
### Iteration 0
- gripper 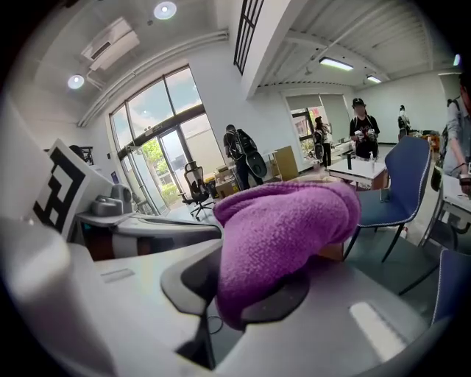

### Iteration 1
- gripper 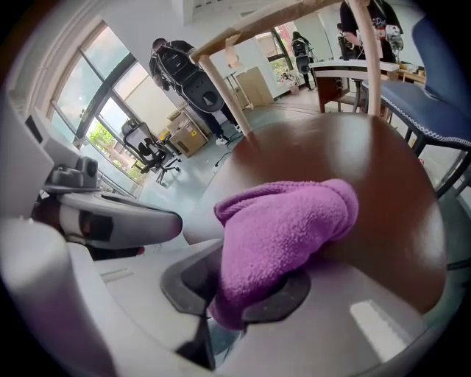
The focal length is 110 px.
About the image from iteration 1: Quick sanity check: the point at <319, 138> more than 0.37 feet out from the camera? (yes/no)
Yes
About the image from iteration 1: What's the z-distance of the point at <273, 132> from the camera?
Around 0.8 feet
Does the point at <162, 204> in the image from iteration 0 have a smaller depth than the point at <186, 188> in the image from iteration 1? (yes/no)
No
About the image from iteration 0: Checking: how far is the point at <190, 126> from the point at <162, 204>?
Around 8.7 feet
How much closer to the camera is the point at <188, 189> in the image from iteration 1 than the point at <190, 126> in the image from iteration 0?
5.7 feet
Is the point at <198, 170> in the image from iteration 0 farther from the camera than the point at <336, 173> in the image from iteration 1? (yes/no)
Yes
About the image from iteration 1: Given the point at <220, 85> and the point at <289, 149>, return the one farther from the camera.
The point at <220, 85>
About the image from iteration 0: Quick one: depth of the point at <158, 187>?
Around 10.8 feet
